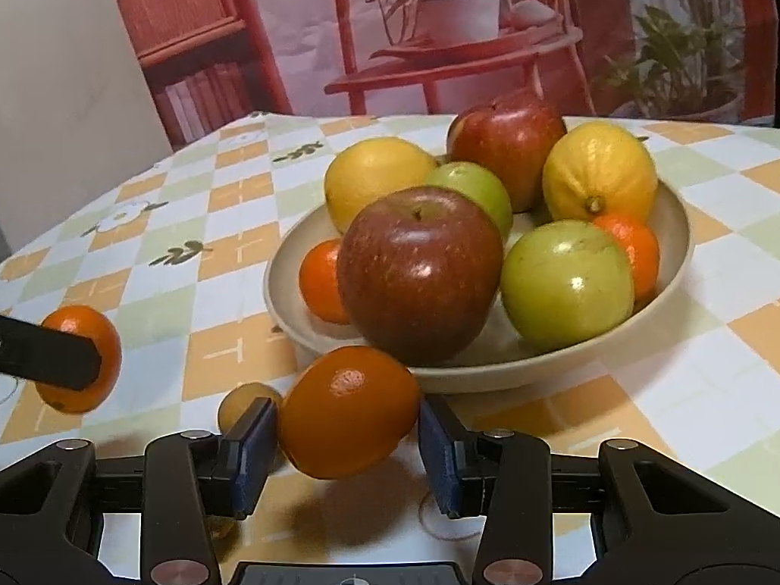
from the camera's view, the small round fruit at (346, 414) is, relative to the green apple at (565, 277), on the left.
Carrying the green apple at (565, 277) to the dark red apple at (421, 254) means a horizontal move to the left in the frame.
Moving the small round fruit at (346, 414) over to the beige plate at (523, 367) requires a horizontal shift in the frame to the right.
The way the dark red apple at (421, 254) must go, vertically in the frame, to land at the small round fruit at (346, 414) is down.
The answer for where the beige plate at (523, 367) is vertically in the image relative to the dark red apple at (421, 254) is down.
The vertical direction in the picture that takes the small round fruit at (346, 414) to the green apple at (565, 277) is up.
